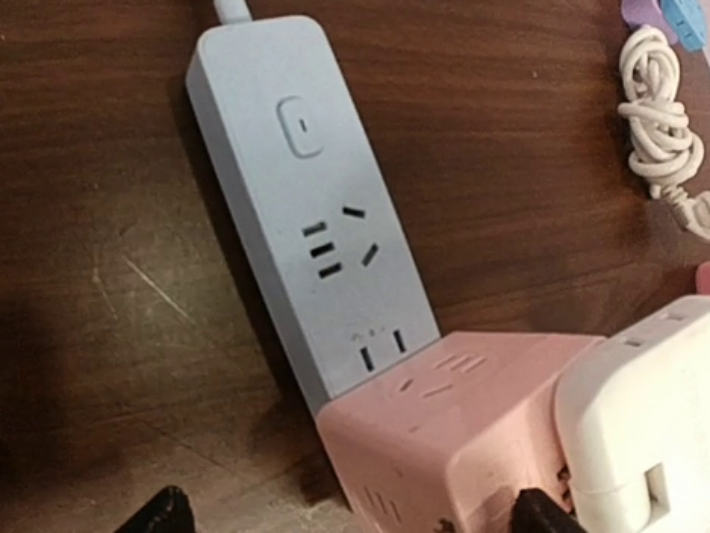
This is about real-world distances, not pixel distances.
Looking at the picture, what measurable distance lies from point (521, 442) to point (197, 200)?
11.9 cm

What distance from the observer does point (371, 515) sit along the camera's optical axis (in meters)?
0.13

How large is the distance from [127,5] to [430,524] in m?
0.18

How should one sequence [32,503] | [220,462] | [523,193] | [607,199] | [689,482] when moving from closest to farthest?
[689,482]
[32,503]
[220,462]
[523,193]
[607,199]

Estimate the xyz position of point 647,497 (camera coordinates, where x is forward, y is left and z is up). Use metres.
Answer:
(0.088, -0.062, -0.049)

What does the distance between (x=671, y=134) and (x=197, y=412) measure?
311 millimetres

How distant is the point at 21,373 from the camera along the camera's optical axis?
0.407 feet

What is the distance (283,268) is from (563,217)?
0.17m

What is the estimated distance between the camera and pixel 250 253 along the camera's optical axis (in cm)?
14.9

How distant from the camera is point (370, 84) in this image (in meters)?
0.20

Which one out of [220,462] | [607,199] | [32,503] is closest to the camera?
[32,503]

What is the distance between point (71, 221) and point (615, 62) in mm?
346

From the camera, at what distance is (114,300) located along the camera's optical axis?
0.14 metres

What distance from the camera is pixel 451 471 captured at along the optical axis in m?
0.09

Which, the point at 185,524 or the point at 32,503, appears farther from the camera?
the point at 32,503

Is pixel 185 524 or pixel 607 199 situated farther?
pixel 607 199

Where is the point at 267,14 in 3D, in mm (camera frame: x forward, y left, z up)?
(178, 34, 97)

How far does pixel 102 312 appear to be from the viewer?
13.9 centimetres

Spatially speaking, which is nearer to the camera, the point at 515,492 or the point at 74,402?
the point at 515,492

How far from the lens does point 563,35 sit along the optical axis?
0.915 ft

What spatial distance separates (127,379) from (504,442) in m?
0.11

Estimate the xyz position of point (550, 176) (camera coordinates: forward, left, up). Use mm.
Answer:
(248, -101, 46)

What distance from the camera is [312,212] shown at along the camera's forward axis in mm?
146
